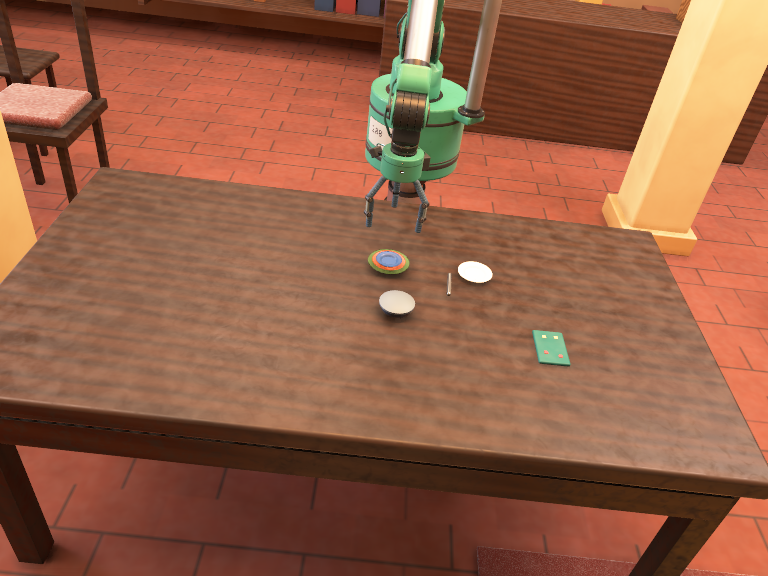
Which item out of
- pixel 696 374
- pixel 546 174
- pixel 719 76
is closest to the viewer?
pixel 696 374

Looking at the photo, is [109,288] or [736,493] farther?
[109,288]

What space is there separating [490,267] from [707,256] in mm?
2159

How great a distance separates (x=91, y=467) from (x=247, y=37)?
4395 millimetres

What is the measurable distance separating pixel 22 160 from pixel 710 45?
352.5 cm

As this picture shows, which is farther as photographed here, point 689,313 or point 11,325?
point 689,313

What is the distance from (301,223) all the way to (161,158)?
2.101 m

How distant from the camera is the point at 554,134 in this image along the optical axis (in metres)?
4.403

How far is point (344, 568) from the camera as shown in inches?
74.53

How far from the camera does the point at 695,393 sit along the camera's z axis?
5.089ft

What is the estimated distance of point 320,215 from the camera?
2004mm

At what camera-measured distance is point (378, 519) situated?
2030mm

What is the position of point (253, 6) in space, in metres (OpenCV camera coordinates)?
(-1.005, -2.168, 4.915)

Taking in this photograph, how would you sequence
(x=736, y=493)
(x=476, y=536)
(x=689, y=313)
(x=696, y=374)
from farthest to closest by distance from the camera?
1. (x=476, y=536)
2. (x=689, y=313)
3. (x=696, y=374)
4. (x=736, y=493)

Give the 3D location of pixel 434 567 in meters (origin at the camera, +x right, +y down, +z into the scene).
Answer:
(0.152, 0.843, 1.924)

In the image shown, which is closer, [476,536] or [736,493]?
[736,493]

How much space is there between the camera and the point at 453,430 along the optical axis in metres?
1.384

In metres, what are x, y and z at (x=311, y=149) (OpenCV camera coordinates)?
(-0.452, -0.864, 3.982)

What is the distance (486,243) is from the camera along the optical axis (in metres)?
1.977

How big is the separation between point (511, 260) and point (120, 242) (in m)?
1.130

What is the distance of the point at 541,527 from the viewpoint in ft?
6.786

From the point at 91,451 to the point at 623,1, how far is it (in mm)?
5255

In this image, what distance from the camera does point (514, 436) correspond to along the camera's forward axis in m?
1.388
